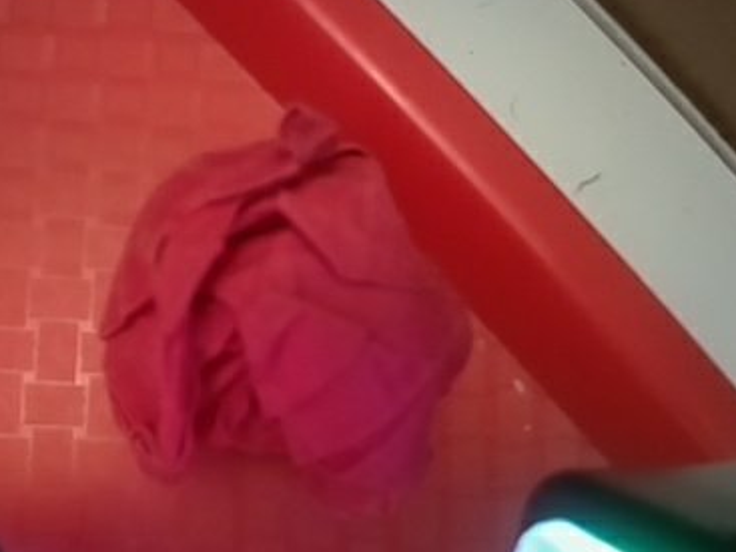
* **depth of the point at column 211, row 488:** 10.0cm
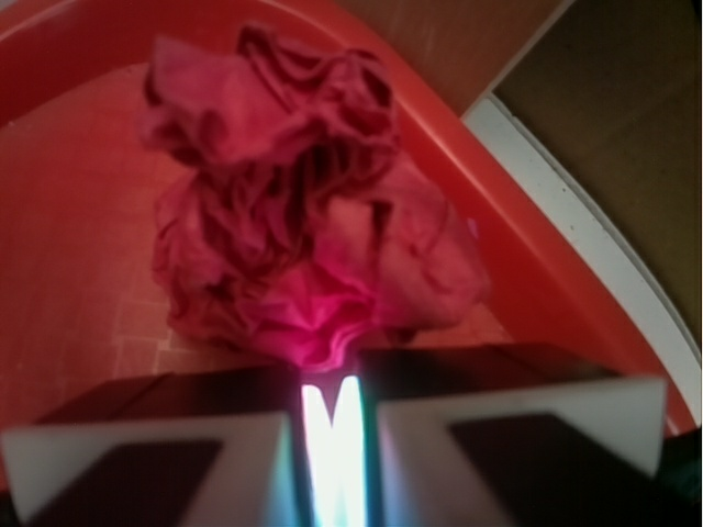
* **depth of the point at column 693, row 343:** 11.6cm
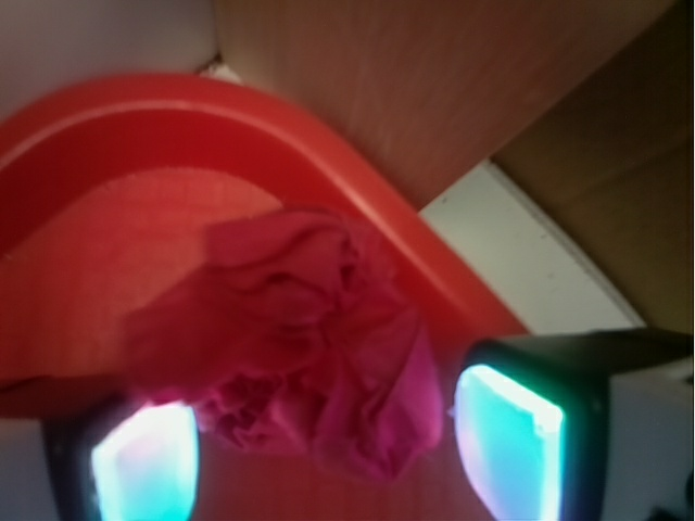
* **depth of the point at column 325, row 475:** 7.9cm
